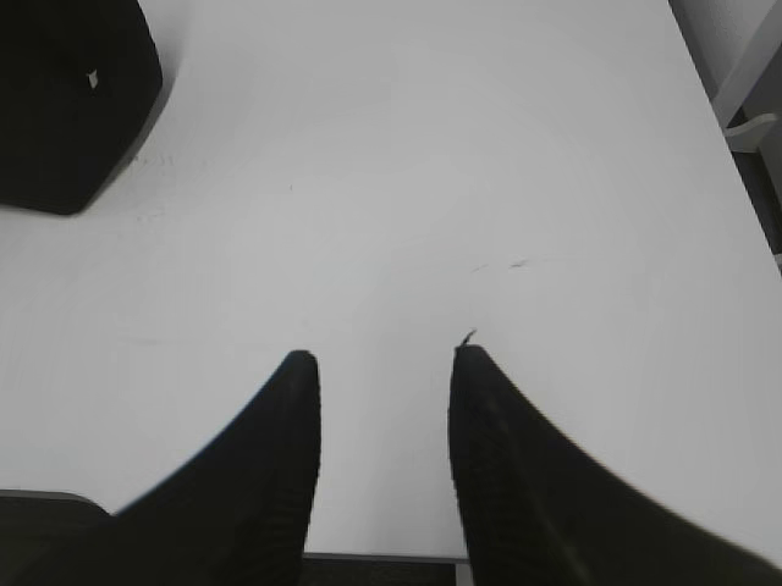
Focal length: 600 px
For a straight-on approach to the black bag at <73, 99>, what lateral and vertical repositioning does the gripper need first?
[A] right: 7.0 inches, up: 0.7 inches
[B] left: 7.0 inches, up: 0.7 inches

B

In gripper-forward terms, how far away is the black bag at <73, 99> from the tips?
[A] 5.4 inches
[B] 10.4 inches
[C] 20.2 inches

B

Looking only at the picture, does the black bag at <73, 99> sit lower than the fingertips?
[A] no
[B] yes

A

